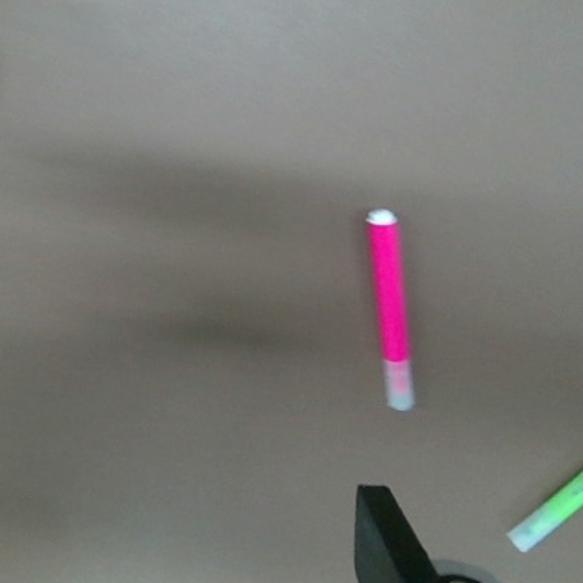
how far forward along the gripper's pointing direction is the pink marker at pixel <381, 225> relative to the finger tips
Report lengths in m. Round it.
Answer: Around 0.22 m to go.
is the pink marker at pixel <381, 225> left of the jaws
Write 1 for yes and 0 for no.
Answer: 0
